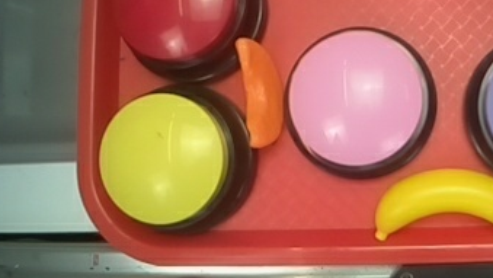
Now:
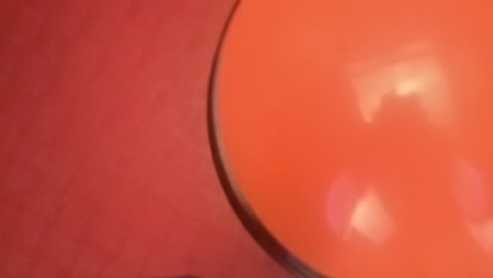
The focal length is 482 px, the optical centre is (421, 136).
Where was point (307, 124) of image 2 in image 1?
out of view
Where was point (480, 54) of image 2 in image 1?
out of view
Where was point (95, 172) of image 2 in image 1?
out of view
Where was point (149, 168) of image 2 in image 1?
out of view
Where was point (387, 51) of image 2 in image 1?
out of view
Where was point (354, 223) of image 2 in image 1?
out of view
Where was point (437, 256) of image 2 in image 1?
out of view
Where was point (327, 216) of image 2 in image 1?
out of view
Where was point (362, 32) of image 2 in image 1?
out of view
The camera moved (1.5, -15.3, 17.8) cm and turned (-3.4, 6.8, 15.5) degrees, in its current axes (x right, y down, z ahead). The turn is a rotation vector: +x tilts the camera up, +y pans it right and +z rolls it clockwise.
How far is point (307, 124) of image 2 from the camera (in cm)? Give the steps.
In image 1: out of view, so can't triangulate
Depth by eye ≈ 7.9 cm
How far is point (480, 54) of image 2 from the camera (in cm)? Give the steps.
In image 1: out of view, so can't triangulate
Depth by eye ≈ 8.2 cm
